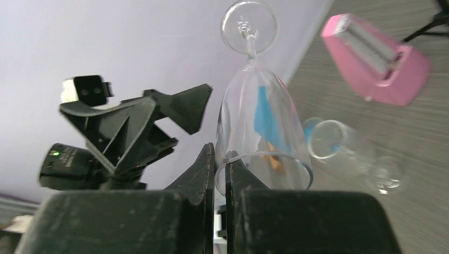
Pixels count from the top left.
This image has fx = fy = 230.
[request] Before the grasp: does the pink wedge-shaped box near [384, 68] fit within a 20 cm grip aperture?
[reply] yes
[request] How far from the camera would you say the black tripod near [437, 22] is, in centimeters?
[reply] 37.0 cm from the camera.
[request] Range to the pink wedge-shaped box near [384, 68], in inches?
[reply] It's about 15.3 in away.
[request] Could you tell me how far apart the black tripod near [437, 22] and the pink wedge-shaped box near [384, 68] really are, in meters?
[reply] Estimated: 0.102 m.
